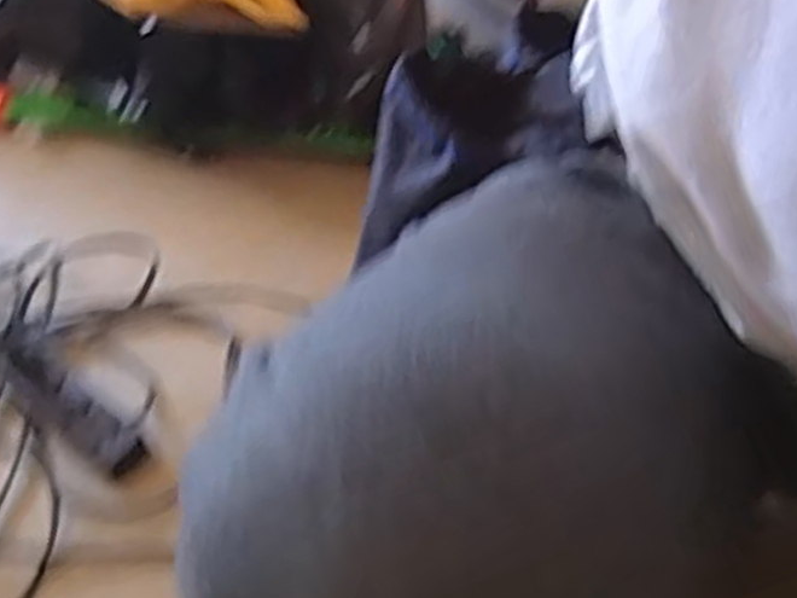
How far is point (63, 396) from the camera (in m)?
0.674
